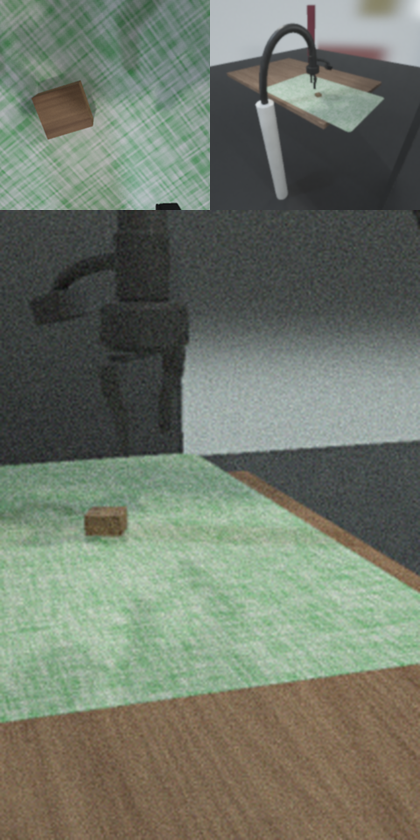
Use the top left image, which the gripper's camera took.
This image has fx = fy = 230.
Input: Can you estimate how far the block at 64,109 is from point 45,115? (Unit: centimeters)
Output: 1.4 centimeters
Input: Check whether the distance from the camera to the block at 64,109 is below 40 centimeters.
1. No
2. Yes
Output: 2
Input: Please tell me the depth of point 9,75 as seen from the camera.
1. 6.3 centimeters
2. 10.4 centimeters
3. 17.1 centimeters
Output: 3
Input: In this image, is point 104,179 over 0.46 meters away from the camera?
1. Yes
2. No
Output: 2
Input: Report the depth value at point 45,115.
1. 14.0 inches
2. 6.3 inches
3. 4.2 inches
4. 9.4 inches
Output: 2
